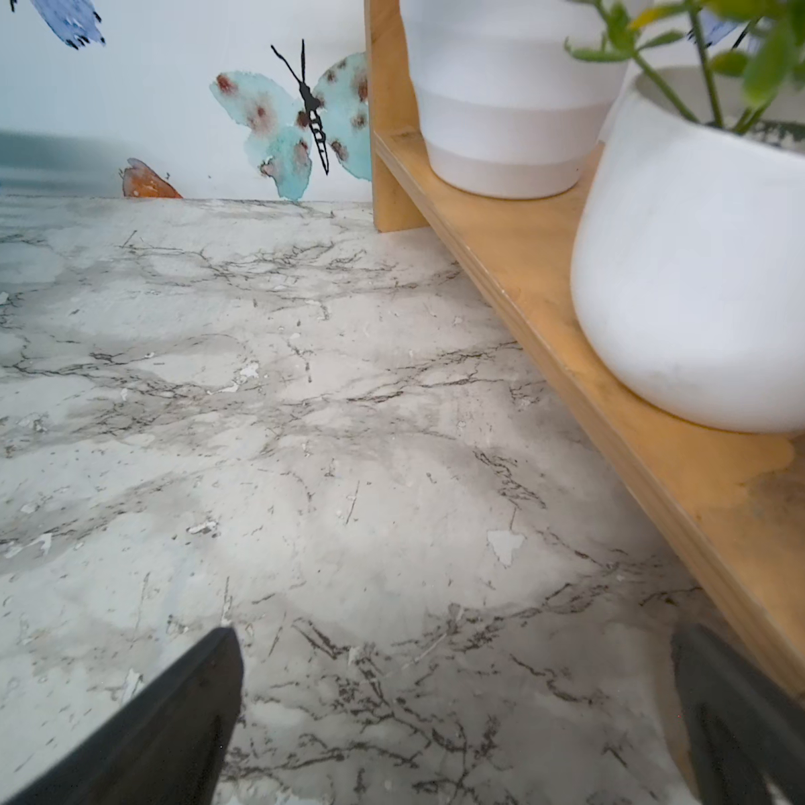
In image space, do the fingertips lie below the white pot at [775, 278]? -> yes
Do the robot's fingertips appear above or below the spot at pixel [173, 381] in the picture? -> below
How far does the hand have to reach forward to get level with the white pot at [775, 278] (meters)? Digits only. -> 0.042
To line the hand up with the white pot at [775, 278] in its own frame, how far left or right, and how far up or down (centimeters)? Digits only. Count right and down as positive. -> +7.5, -6.5
